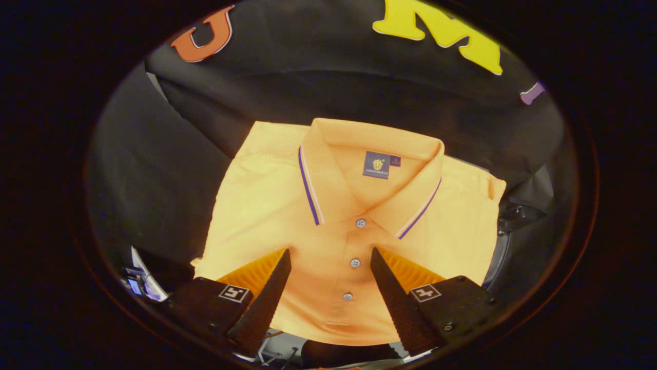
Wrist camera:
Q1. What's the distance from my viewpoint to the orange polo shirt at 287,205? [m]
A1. 0.150

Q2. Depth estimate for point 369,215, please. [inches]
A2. 5.6

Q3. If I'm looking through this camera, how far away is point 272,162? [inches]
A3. 6.6

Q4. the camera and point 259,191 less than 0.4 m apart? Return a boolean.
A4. true

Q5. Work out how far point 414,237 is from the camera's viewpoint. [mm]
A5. 133

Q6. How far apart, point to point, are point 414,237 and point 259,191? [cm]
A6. 15.7

